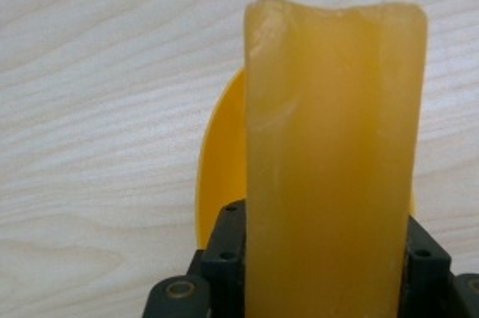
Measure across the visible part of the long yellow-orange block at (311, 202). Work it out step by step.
True span ~ 3.0 cm
Edge pixels: (247, 202), (408, 202)
Span in pixels = 408 - 247 = 161 px
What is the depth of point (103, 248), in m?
0.195
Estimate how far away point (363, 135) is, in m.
0.065
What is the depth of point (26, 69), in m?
0.195
